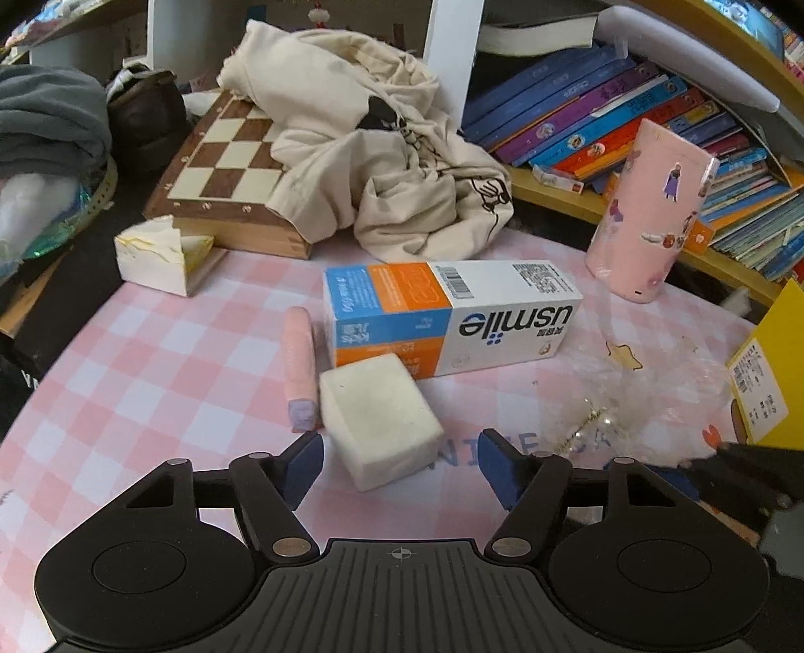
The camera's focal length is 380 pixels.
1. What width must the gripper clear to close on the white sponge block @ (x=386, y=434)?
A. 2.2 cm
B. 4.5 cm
B.
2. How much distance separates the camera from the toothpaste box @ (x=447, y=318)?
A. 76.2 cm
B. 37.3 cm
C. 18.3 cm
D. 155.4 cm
C.
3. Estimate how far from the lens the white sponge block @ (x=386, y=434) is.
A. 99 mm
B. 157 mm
B.
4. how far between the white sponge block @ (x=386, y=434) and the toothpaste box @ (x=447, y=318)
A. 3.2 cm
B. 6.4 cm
B.
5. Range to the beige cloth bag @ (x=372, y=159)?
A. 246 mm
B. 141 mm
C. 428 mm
A.
